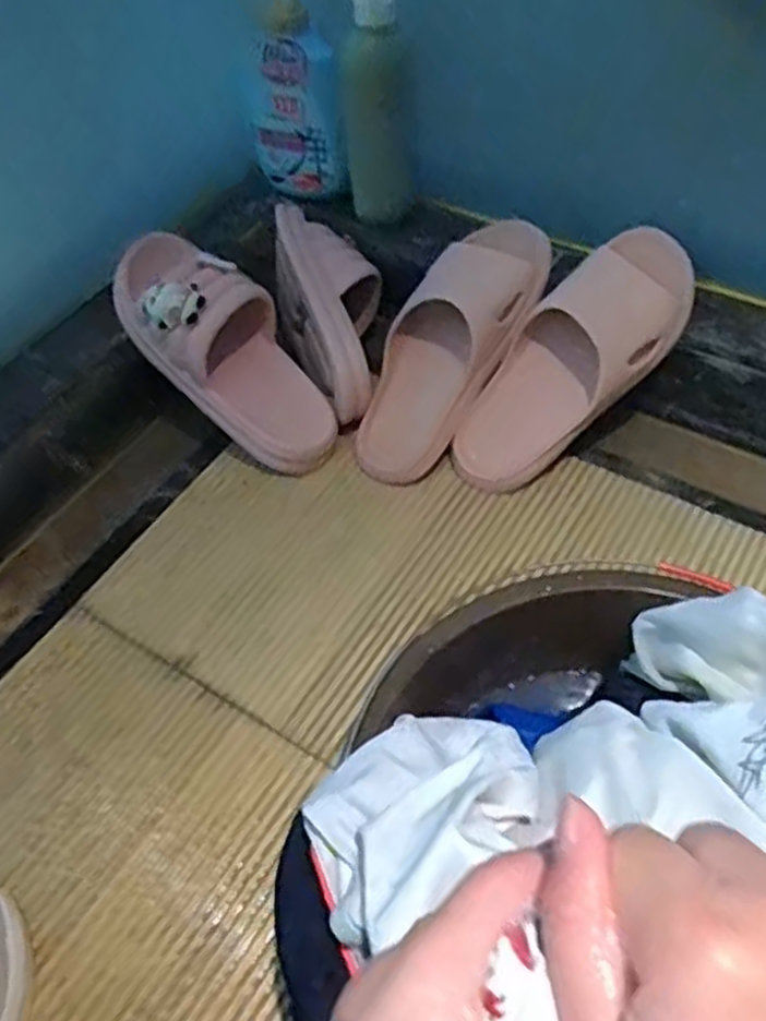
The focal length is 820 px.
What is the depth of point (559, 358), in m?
0.663
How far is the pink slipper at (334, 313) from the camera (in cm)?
79.3
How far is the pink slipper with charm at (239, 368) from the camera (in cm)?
72.2
